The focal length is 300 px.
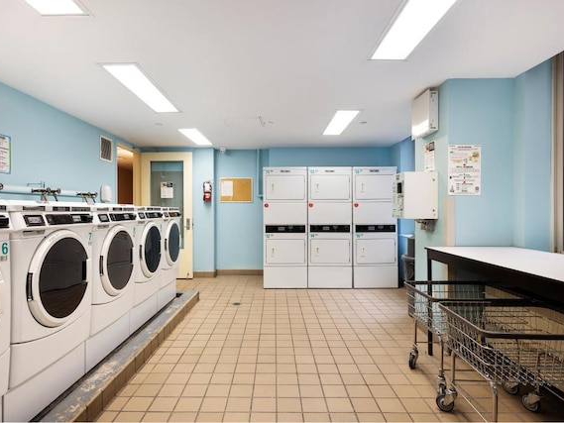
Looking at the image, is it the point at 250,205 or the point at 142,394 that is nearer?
the point at 142,394

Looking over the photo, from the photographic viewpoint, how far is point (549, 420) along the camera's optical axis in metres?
1.99

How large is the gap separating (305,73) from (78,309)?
8.72 ft

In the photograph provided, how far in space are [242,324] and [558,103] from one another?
3.94 m

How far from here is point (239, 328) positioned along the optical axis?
11.4 ft

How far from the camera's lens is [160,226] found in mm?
3598

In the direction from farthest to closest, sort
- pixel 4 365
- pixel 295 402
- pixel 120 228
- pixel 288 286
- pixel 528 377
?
1. pixel 288 286
2. pixel 120 228
3. pixel 295 402
4. pixel 528 377
5. pixel 4 365

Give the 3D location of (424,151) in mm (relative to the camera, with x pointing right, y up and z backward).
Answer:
(1616, 687, -3439)

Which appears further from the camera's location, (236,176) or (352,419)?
(236,176)

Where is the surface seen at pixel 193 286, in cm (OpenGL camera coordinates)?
(-160, -136, -530)

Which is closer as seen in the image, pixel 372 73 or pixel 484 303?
pixel 484 303

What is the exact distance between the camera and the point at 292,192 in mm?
5386

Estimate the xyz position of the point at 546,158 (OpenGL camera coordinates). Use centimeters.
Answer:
(248, 49, -289)

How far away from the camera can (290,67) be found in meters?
2.66

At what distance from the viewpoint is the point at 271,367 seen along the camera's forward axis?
2.60m

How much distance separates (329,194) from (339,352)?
119 inches

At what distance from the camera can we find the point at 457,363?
2.75 m

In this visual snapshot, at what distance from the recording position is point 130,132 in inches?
188

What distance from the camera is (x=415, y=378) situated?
244 cm

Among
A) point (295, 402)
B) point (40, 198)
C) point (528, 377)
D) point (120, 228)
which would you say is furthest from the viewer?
point (40, 198)

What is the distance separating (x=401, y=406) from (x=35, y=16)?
11.8ft

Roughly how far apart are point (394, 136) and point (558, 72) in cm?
249

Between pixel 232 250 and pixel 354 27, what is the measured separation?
4.88 meters
